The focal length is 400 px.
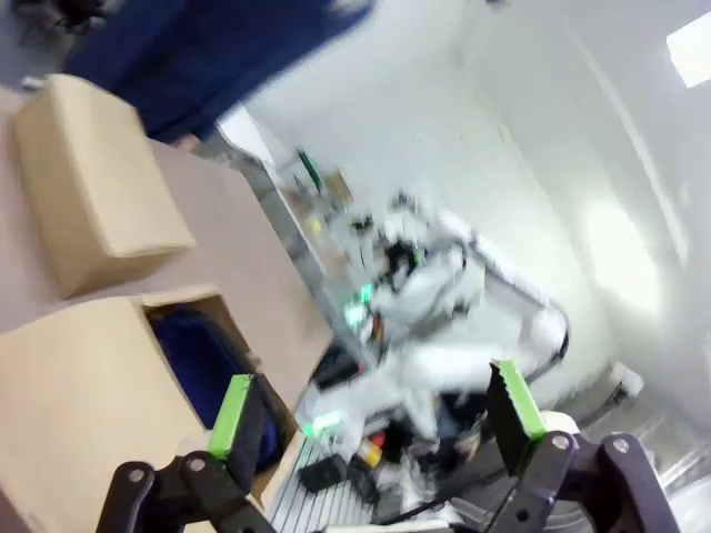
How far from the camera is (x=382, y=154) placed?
3.386 metres

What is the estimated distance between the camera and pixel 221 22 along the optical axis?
59.1cm

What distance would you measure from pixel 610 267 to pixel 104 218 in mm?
3395

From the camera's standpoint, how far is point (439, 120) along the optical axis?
3345 mm

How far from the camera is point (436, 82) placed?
332.2cm

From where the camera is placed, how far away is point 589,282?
3.264m

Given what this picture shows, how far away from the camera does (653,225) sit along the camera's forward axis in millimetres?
2090

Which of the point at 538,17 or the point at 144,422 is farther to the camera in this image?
the point at 538,17

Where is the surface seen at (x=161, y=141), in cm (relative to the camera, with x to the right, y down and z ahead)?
(-41.8, -28.3, 77.1)

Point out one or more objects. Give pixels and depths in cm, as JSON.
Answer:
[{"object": "box", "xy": [78, 389], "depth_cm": 22.6}, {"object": "navy pouch", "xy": [200, 356], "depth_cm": 44.2}]

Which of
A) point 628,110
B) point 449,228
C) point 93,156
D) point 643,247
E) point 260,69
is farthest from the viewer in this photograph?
point 643,247

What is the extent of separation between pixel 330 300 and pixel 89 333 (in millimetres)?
1800

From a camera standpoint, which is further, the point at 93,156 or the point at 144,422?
the point at 93,156

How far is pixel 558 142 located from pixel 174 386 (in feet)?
10.208

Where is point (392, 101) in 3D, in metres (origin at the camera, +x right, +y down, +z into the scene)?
(0.332, -1.512, 3.343)

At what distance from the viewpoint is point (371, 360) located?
7.073 ft

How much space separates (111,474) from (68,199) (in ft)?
0.869

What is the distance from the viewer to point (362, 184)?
134.36 inches
